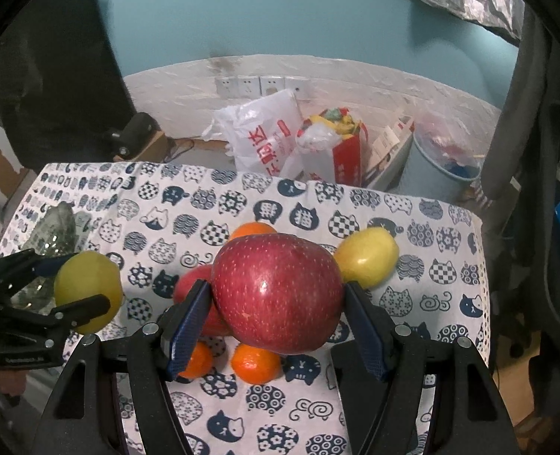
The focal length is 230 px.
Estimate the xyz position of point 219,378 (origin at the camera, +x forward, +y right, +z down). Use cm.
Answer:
(20.4, -6.5, 16.4)

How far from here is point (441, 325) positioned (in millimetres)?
198

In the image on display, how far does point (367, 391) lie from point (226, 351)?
0.517 ft

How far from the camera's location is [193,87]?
28.65 inches

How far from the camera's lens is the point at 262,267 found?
0.098 metres

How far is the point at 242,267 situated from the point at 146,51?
1.006 m

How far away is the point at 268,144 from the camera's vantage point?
69.0 centimetres

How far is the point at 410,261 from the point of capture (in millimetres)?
255

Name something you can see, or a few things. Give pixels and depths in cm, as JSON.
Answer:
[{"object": "red apple", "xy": [277, 294], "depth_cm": 9.2}]

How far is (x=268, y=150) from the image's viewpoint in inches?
27.39

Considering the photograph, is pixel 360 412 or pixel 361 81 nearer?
pixel 360 412

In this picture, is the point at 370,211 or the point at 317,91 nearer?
the point at 370,211

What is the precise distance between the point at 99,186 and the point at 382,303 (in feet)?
1.749

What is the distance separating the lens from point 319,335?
0.317 ft

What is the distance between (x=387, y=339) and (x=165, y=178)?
370 millimetres

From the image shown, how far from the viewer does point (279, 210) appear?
0.298 m

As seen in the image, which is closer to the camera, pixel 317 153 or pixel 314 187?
pixel 314 187

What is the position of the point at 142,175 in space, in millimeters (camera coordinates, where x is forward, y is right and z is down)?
(343, -241, -91)
